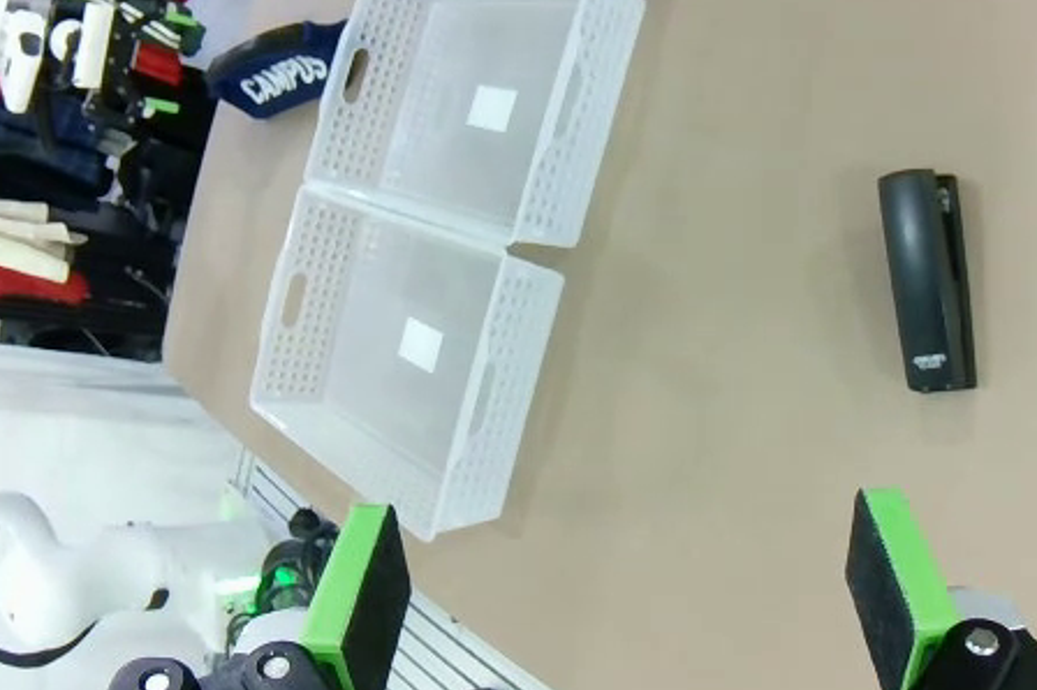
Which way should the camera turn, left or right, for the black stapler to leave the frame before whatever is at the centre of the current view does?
left
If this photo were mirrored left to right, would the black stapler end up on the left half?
yes
